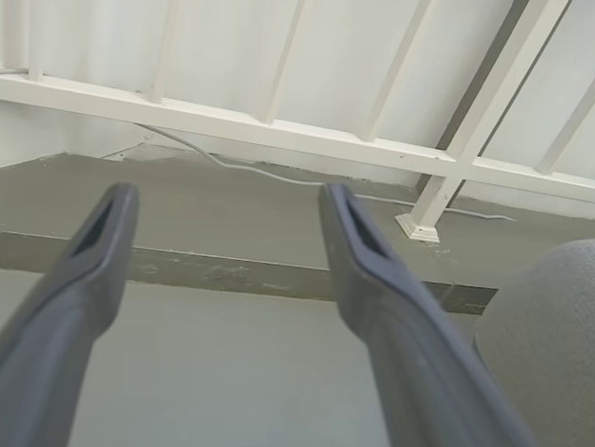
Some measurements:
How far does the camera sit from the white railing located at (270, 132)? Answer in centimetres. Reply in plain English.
75.1 centimetres or so.
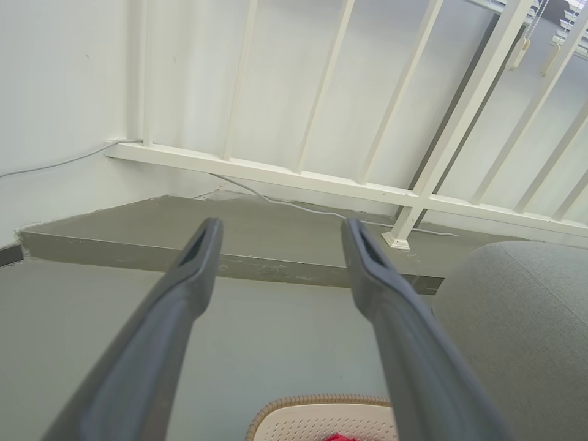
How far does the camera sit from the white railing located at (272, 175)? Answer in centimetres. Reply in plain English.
75.8 centimetres or so.
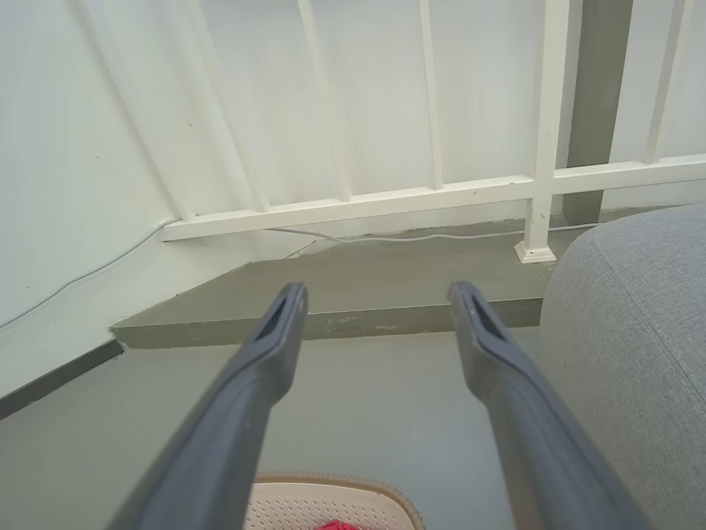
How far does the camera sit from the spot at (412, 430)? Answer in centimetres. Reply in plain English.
57.0 centimetres or so.
